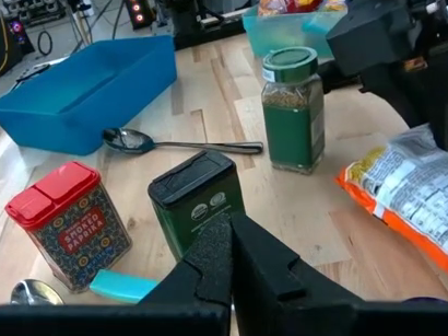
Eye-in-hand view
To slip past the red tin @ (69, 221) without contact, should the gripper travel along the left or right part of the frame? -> right
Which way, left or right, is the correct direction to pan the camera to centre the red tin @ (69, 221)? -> left
